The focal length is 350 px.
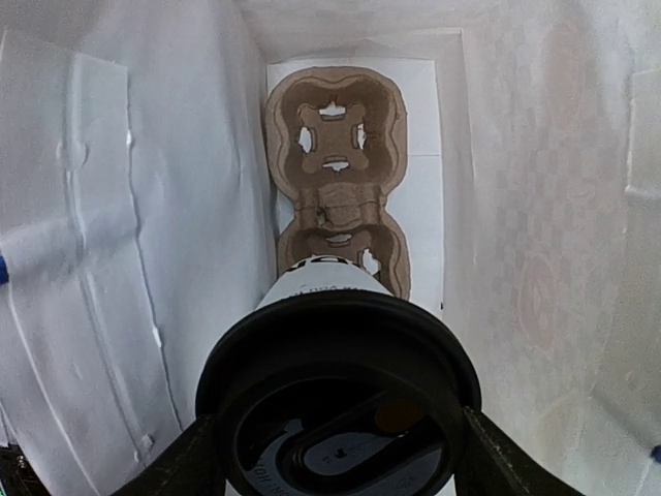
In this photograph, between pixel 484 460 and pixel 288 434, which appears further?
pixel 288 434

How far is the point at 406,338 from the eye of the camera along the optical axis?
3.59 inches

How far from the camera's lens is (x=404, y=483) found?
84mm

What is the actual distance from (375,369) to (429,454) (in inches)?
1.31

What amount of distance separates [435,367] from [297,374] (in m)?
0.04

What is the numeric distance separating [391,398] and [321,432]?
2.1 centimetres

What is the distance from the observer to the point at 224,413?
3.06 inches

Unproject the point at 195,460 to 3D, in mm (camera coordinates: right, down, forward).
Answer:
(-32, 50, 66)

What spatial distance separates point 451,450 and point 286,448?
0.04 metres

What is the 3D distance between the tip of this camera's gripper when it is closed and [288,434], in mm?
16

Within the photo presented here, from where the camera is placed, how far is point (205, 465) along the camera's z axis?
0.210 feet

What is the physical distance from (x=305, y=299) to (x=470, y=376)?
53 millimetres

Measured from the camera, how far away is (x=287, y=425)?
87 mm

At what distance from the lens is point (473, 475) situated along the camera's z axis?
60mm

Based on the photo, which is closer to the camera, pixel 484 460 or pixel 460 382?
pixel 484 460

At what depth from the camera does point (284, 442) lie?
8.4 centimetres

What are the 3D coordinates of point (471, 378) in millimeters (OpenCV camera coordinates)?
(40, 39, 93)

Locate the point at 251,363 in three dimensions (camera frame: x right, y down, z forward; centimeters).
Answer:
(-2.2, 3.0, 8.5)

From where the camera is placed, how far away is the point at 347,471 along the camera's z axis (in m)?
0.09

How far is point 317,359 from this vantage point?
7.8cm

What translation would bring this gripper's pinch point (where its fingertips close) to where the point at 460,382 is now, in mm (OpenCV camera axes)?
(35, -14, 1)

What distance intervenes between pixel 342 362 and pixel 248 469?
1.70 inches
